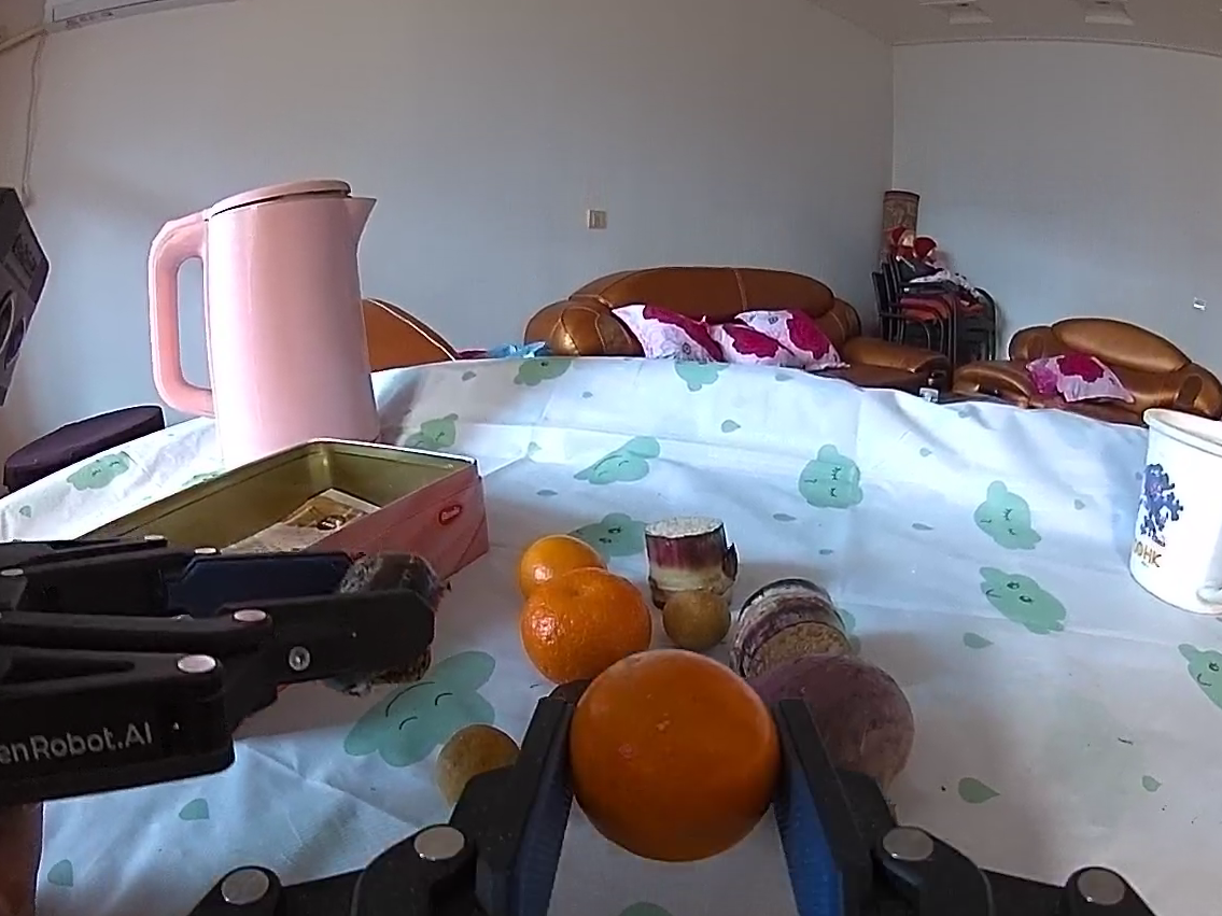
- Width of the orange at pixel (673, 745) please. (in mm) Just the number.
= 33
- Give me the range from the camera to the small yellow fruit at pixel (698, 619). (in mm) Just the number.
= 253
- What depth would a depth sensor at the camera report for the cloth at pixel (853, 492)? (in mm) Just the number.
= 423
- Identify the one closer to the camera: the orange at pixel (673, 745) or the white mug at pixel (1211, 478).
= orange
